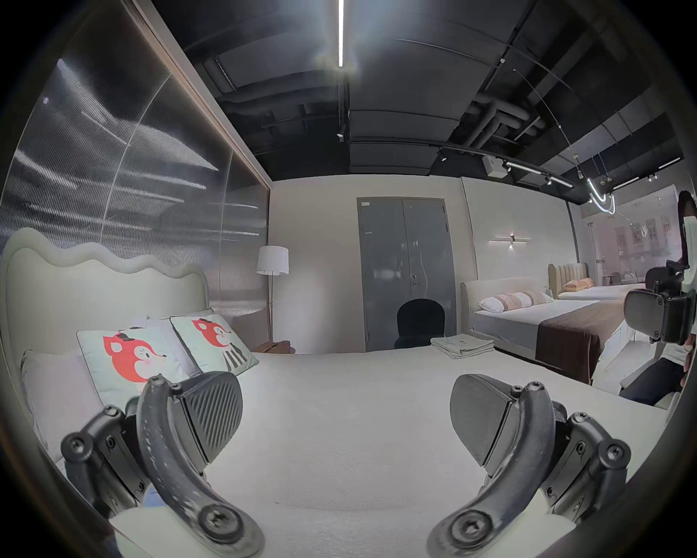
Query: Could you estimate how far the surface at (x=300, y=169) is from the camera?
(A) 20.1 feet (B) 10.1 feet
Result: (B) 10.1 feet
Query: How far is the surface at (x=403, y=249) away from the surface at (x=474, y=218)?
(A) 2.4 feet (B) 4.7 feet (C) 1.2 feet
Result: (B) 4.7 feet
Query: Depth-wise, the surface at (x=391, y=141) or the surface at (x=403, y=249): which comes first?
(A) the surface at (x=391, y=141) (B) the surface at (x=403, y=249)
Result: (A) the surface at (x=391, y=141)
Query: Tell me the distance from the viewpoint to the surface at (x=465, y=177).
(A) 16.6 feet (B) 10.1 feet
Result: (B) 10.1 feet
Query: In this picture, how far from the camera is the surface at (x=474, y=218)?
(A) 9.8 feet (B) 18.7 feet (C) 5.2 feet (D) 2.7 feet
Result: (A) 9.8 feet
